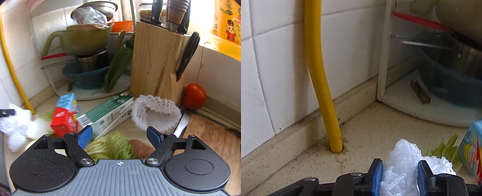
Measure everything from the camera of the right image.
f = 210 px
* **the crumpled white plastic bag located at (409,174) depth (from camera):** 13 cm
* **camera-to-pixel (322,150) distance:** 29 cm
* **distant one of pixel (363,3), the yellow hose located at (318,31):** pixel (363,3)
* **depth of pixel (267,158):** 24 cm
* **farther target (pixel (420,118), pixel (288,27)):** pixel (420,118)
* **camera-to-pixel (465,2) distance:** 27 cm
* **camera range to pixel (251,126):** 22 cm
